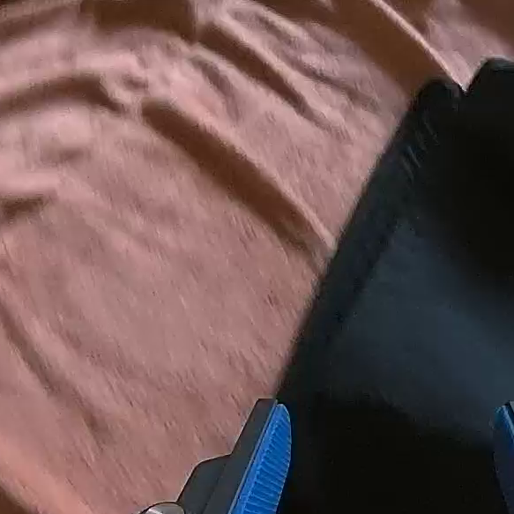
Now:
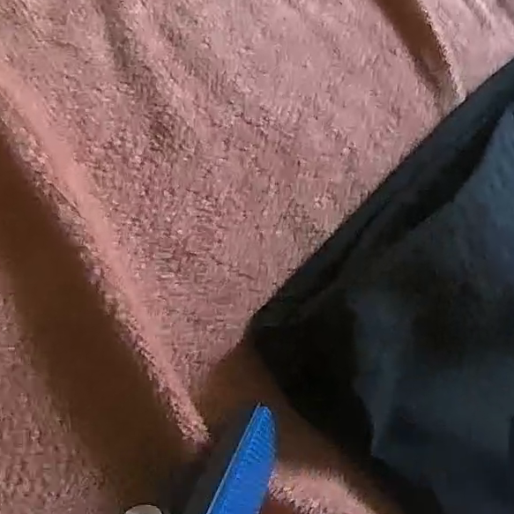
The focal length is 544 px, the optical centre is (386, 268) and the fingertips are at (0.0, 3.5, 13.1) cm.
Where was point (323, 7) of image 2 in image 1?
[177, 231]
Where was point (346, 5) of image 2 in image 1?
[197, 214]
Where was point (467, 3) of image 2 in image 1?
[318, 125]
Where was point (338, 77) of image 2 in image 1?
[212, 297]
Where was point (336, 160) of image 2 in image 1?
[234, 379]
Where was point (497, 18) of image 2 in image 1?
[354, 120]
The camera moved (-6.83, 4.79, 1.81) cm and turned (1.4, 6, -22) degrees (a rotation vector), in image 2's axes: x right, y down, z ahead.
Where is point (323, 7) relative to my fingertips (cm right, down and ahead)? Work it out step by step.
Match in image 1: (177, 231)
Lens distortion: large, but it mostly cancels out here
With the camera's turn undone = (177, 231) rotated by (-1.4, -6, 22) degrees = (139, 153)
Disparity in x = 139 - 323 = -184 px
Pixels from centre = 139 - 386 = -247 px
Depth = (focal length × move right - pixels from centre × move ahead) / disparity = (544 × (-6.83) - (-247) × 1.81) / (-184) = (-3715.52 - (-447.07)) / (-184) = -3268.45 / (-184) = 17.8 cm
Right of the camera ≈ -2.3 cm
Down from the camera ≈ -9.3 cm
From the fingertips = (right, down, depth) - fingertips = (-2.3, -9.3, 17.8) - (0.0, 3.5, 13.1) = (-2.3, -12.8, 4.7) cm
Between the fingers? no
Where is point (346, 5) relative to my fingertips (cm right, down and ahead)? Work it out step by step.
Match in image 1: (197, 214)
Lens distortion: large, but it mostly cancels out here
With the camera's turn undone = (197, 214) rotated by (-1.4, -6, 22) degrees = (166, 145)
Disparity in x = 166 - 346 = -180 px
Pixels from centre = 166 - 386 = -220 px
Depth = (focal length × move right - pixels from centre × move ahead) / disparity = (544 × (-6.83) - (-220) × 1.81) / (-180) = (-3715.52 - (-398.2)) / (-180) = -3317.32 / (-180) = 18.4 cm
Right of the camera ≈ -1.5 cm
Down from the camera ≈ -9.7 cm
From the fingertips = (right, down, depth) - fingertips = (-1.5, -9.7, 18.4) - (0.0, 3.5, 13.1) = (-1.5, -13.2, 5.3) cm
Between the fingers? no
